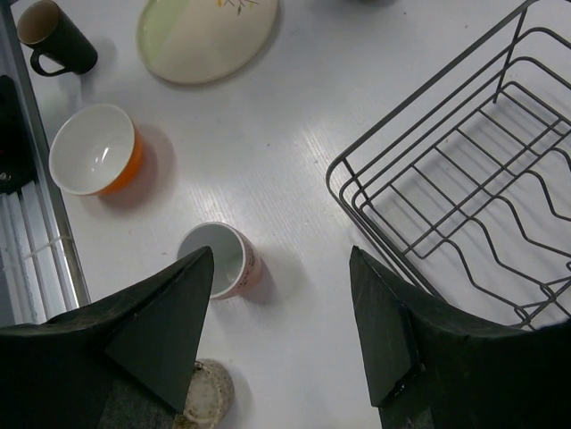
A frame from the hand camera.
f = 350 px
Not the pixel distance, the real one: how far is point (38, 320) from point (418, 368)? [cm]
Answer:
about 50.7 cm
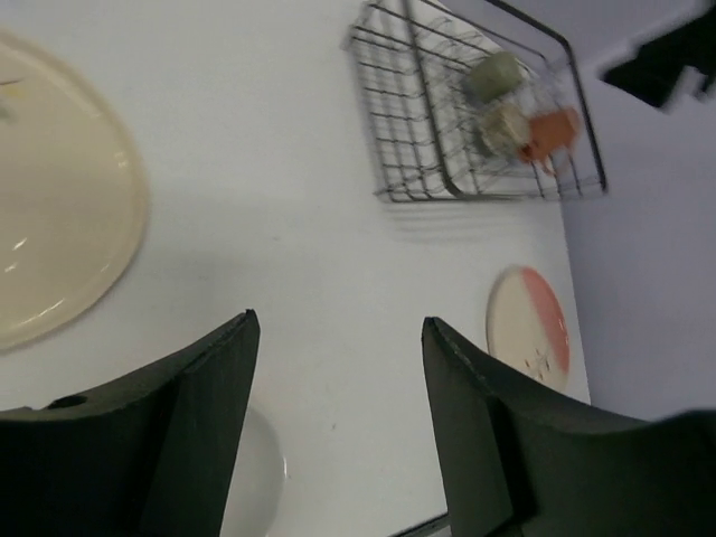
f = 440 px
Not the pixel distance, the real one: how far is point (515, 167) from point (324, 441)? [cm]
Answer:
about 53.0 cm
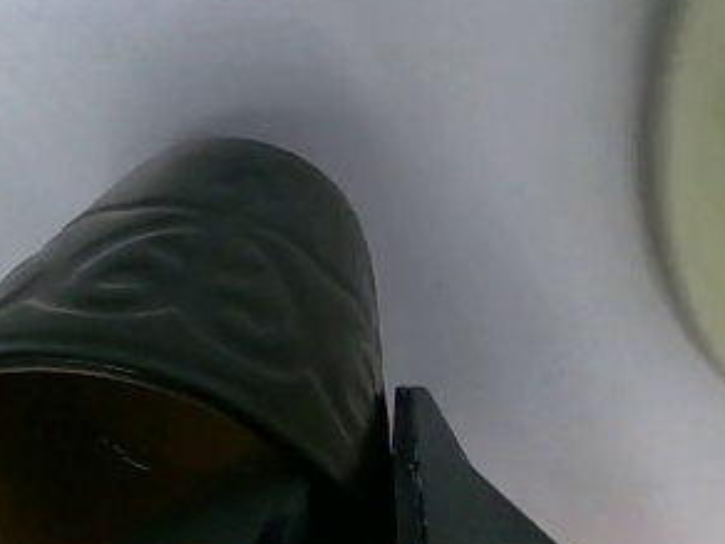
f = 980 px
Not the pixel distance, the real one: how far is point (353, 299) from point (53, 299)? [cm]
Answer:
about 4.5 cm
